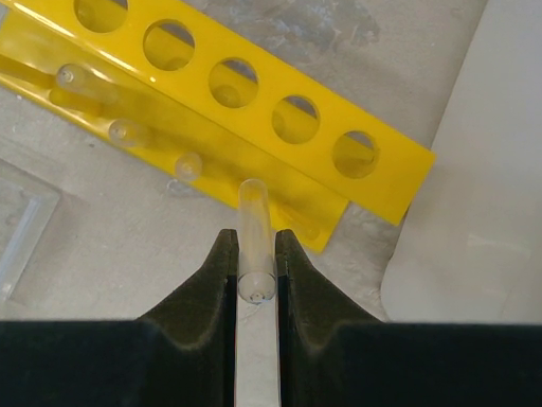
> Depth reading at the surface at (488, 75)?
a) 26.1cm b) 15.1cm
a
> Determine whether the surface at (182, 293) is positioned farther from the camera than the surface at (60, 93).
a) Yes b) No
b
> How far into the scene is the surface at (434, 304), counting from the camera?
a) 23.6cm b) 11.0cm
a
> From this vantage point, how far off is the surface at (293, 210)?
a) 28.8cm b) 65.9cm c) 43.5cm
a
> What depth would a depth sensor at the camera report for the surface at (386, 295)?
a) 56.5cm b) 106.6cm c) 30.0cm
c
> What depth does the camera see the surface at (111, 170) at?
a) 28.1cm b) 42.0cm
a
